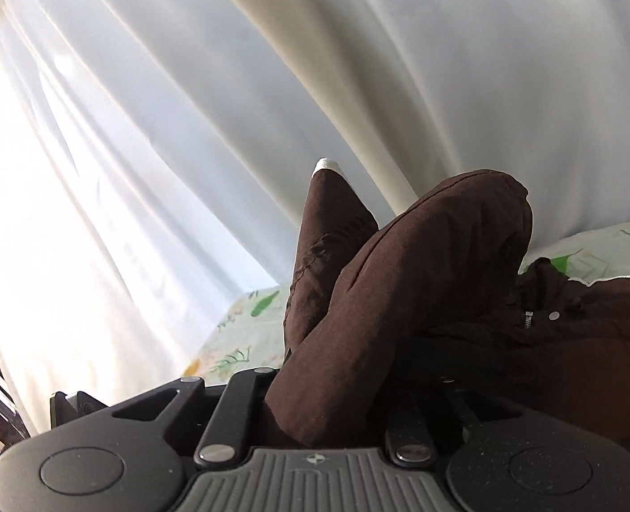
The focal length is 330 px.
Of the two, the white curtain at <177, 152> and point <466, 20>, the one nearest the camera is point <466, 20>.
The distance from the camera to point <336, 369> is 7.2 cm.
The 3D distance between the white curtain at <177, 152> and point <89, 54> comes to 38.1 cm.
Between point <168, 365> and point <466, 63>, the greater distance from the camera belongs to point <168, 365>.
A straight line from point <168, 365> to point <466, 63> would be 113.7 cm long.
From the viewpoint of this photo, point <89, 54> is 56.0 cm away.
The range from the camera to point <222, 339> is 83.1 cm.
